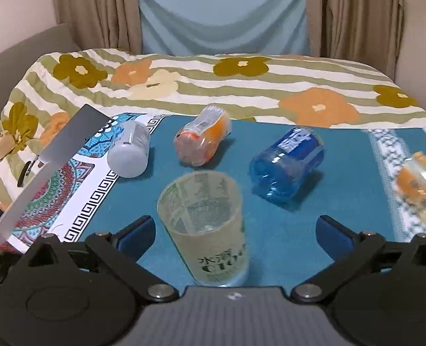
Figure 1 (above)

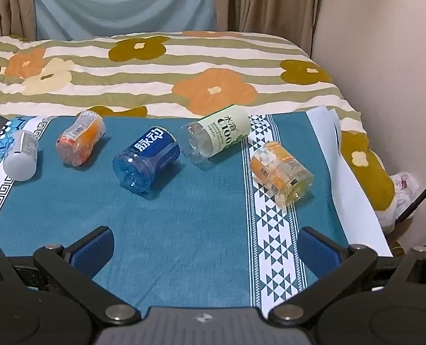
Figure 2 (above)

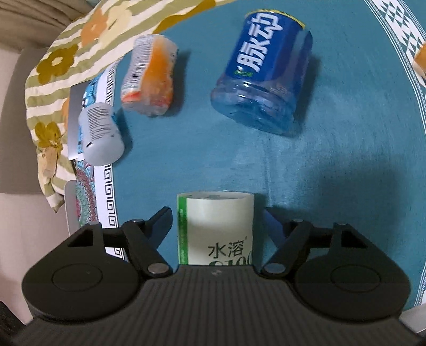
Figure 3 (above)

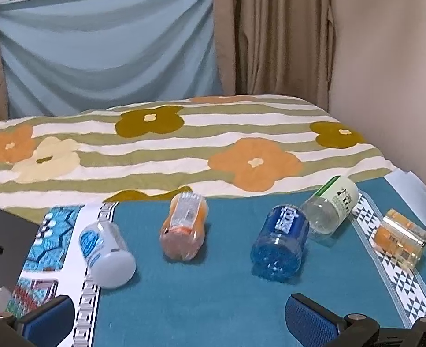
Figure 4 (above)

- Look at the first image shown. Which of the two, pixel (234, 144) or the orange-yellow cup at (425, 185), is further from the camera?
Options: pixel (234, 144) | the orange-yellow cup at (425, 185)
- pixel (234, 144)
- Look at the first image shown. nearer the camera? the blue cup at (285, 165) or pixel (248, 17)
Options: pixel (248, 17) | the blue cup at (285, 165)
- the blue cup at (285, 165)
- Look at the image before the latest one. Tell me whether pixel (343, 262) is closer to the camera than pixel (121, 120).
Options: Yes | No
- Yes
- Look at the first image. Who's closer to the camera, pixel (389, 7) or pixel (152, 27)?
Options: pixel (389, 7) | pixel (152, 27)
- pixel (389, 7)
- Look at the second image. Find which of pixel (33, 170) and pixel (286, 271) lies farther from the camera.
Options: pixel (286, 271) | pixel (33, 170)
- pixel (33, 170)
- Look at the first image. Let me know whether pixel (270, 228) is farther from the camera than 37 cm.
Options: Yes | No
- No
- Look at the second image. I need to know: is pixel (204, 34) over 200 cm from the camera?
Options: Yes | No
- No
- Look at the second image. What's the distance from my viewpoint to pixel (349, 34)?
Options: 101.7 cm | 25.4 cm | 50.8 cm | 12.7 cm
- 101.7 cm
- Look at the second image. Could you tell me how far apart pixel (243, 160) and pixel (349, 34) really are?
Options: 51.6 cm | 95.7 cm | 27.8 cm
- 95.7 cm
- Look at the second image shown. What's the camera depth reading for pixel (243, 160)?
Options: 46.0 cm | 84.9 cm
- 46.0 cm
